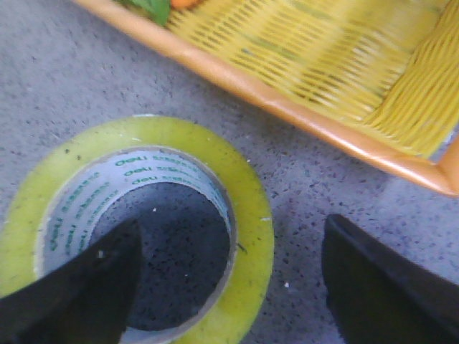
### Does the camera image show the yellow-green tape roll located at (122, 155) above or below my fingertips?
above

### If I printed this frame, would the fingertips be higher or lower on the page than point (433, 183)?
lower

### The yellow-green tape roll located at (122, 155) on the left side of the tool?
yes

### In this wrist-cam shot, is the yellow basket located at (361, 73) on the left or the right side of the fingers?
right

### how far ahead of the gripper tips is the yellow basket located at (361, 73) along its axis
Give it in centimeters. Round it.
13 centimeters

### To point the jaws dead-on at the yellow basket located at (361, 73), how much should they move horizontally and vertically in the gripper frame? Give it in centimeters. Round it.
right 8 centimeters, up 4 centimeters

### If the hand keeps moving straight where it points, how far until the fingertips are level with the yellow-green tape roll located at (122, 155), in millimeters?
52 millimeters

